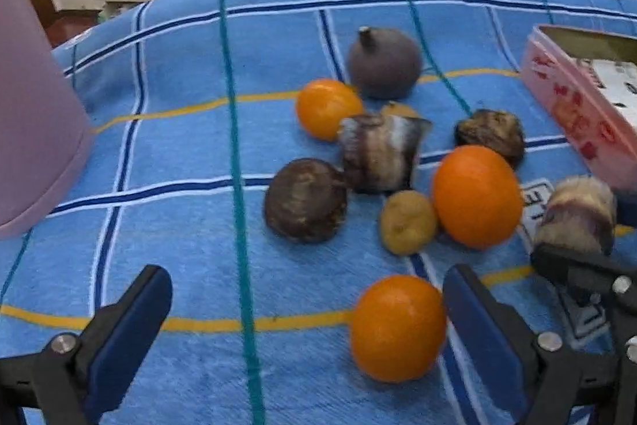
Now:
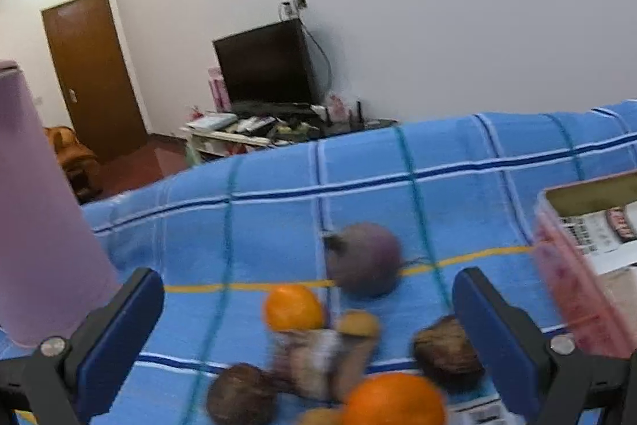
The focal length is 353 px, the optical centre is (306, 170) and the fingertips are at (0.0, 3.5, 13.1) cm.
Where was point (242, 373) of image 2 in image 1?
[306, 169]
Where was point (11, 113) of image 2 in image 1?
out of view
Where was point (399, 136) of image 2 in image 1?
out of view
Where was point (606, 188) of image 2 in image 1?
[583, 39]
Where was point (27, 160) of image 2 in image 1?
out of view
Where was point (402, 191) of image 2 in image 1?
[402, 10]
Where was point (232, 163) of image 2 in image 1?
out of view
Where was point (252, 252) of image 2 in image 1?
[258, 64]
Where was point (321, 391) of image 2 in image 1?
[401, 173]
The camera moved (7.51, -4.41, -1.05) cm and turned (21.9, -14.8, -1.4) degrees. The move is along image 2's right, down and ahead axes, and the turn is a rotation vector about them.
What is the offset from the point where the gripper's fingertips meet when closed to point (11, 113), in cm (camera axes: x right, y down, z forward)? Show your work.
Same point in image 1: out of view, so can't triangulate
Estimated depth ≈ 19.0 cm
Right of the camera ≈ -21.7 cm
Down from the camera ≈ -4.2 cm
From the fingertips = (right, down, depth) − fingertips = (-21.7, -4.2, 19.0) − (0.0, 3.5, 13.1) = (-21.7, -7.7, 5.9) cm
If I closed now, would that point be between the fingertips? no
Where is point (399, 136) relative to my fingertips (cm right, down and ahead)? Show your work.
Same point in image 1: out of view, so can't triangulate
Estimated depth ≈ 30.7 cm
Right of the camera ≈ 8.3 cm
Down from the camera ≈ -3.1 cm
From the fingertips = (right, down, depth) − fingertips = (8.3, -3.1, 30.7) − (0.0, 3.5, 13.1) = (8.3, -6.6, 17.6) cm
If I closed now, would that point be between the fingertips? no
